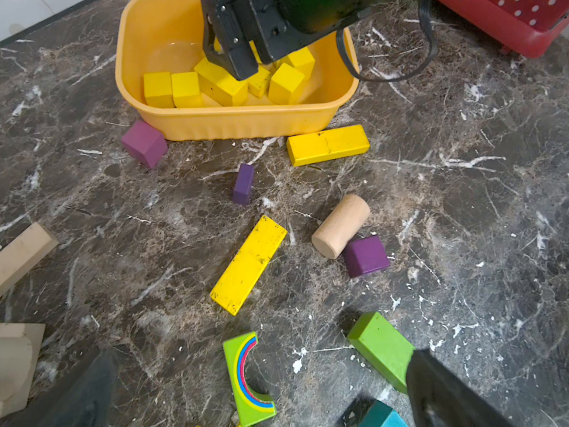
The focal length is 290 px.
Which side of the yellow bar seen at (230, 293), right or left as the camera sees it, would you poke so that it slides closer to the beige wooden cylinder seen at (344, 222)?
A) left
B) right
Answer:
A
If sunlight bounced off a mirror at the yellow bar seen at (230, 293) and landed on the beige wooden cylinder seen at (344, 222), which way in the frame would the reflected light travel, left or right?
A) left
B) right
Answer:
B
